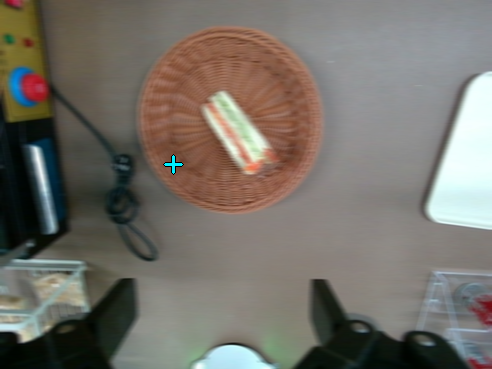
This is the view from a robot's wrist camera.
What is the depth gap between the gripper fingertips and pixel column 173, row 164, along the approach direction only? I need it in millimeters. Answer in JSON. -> {"answer_mm": 373}
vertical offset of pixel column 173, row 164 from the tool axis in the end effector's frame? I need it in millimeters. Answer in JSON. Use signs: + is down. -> {"down_mm": -33}
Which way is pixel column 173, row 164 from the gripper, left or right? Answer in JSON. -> {"answer": "left"}
